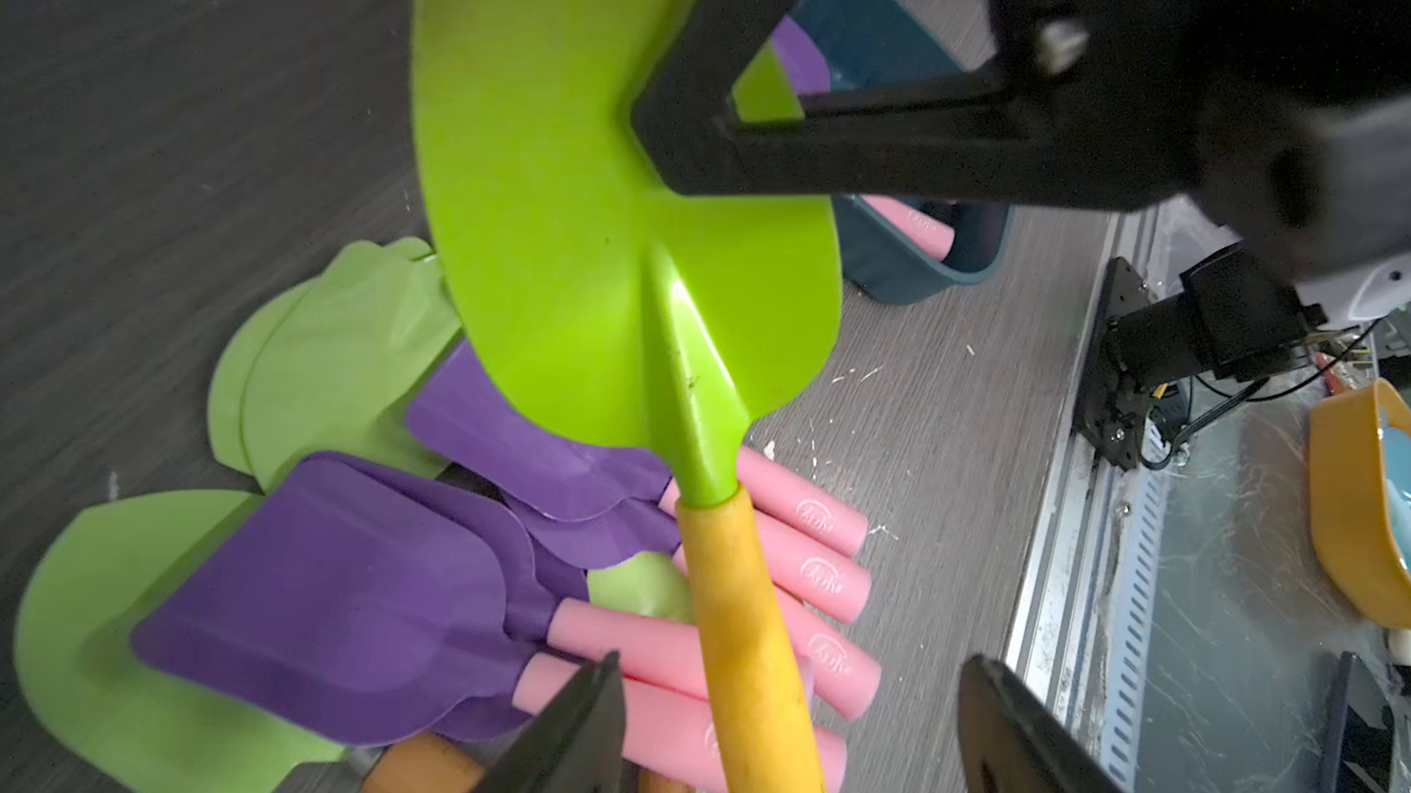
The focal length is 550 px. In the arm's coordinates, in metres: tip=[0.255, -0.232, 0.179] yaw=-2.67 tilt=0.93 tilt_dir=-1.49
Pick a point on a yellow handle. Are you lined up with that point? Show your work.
Yellow handle: pixel (765, 680)
Where the gripper would land, going straight down: (730, 681)
Error right in the image ~ 0.007 m
Error up in the image ~ 0.000 m
Image right, in the arm's axes = (cos(yaw), sin(yaw)) = (cos(-2.67), sin(-2.67)) = (-0.891, -0.454)
Image up, in the arm's axes = (-sin(yaw), cos(yaw)) = (0.454, -0.891)
Move = error right * image right + error up * image up = 0.007 * (-0.891, -0.454) + 0.000 * (0.454, -0.891) = (-0.006, -0.003) m
Goal = tip + move = (0.255, -0.232) + (-0.006, -0.003) = (0.249, -0.235) m
Length of the move = sqrt((-0.006)**2 + (-0.003)**2) = 0.007 m
Lined up (within 0.02 m)? 0.007 < 0.02, so yes
